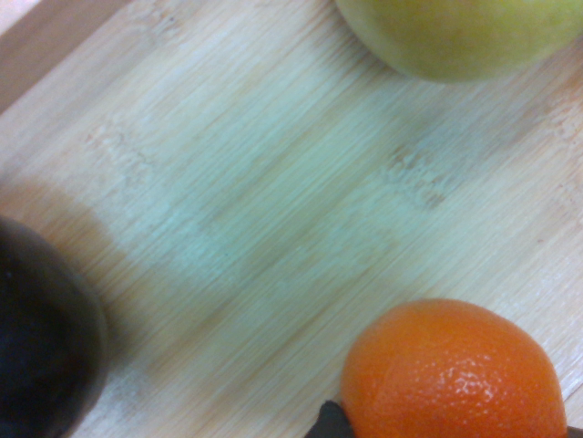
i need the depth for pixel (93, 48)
0.144 meters.

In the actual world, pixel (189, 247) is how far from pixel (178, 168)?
0.022 meters.

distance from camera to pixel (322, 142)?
0.149 meters.

